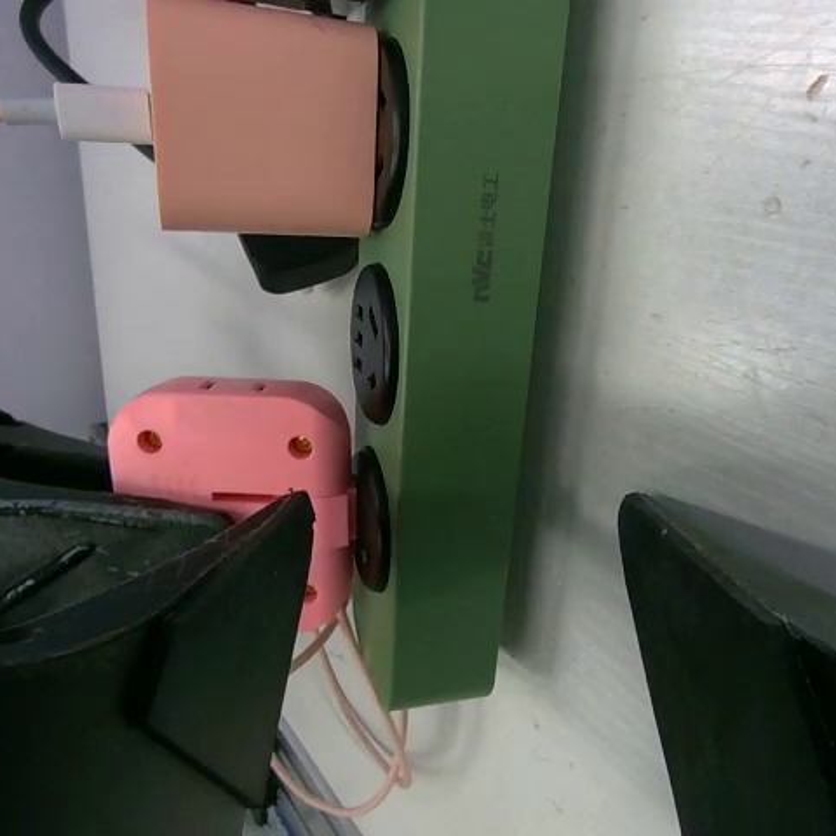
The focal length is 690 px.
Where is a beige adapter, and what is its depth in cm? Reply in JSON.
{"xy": [262, 91], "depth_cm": 13.5}
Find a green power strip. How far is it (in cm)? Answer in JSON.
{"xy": [460, 253], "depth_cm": 13.6}
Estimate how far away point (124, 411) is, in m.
0.160
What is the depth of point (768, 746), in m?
0.076
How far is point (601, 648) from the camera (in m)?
0.168
